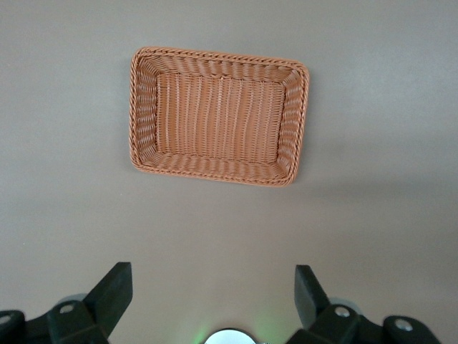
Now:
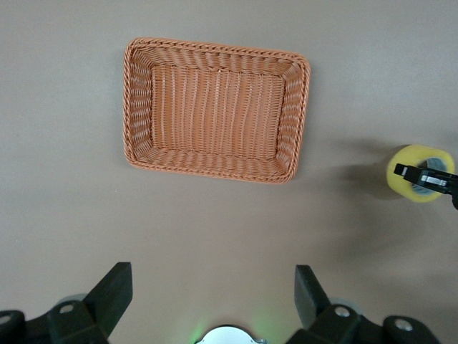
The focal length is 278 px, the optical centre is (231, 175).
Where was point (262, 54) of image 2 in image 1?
[262, 62]
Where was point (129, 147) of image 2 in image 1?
[134, 152]
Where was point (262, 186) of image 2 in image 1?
[264, 189]
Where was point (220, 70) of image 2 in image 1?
[223, 77]
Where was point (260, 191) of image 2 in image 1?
[261, 195]
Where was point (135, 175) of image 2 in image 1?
[140, 179]
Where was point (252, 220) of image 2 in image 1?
[254, 223]
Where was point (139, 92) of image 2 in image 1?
[145, 98]
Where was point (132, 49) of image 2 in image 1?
[139, 57]
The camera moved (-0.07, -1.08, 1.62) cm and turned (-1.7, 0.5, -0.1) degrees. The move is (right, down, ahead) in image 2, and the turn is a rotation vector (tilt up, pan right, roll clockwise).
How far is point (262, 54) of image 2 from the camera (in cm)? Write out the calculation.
Match in image 1: (262, 62)
Lens distortion: small
Corrected for the turn = (262, 62) rotated by (1.7, -0.5, 0.1) degrees = (260, 52)
Disparity in x = 260 − 262 = -2 px, too small to triangulate
Depth by eye ≈ 49.3 cm
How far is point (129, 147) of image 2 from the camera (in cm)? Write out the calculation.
Match in image 1: (134, 152)
Lens distortion: small
Corrected for the turn = (134, 152) rotated by (1.7, -0.5, 0.1) degrees = (131, 143)
Disparity in y = 143 − 147 = -4 px, too small to triangulate
Depth by eye ≈ 54.5 cm
